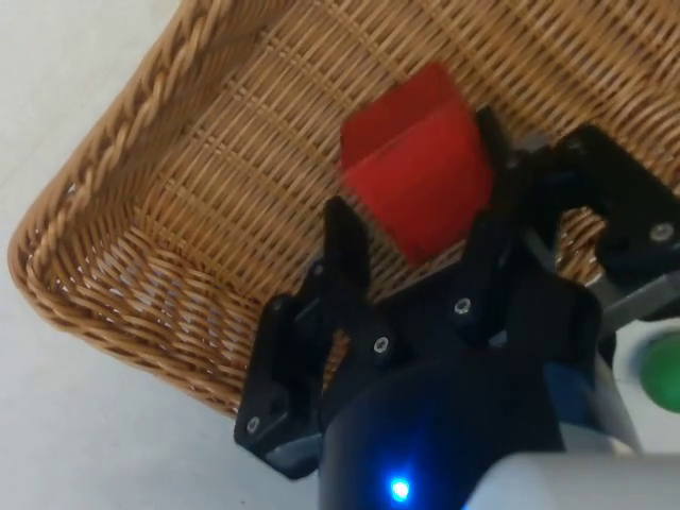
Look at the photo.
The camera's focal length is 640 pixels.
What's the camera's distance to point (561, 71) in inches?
~10.8 inches
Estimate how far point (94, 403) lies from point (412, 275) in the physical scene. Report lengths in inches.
~8.6 inches
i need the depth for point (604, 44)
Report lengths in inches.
~10.5 inches
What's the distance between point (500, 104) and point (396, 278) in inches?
~3.8 inches
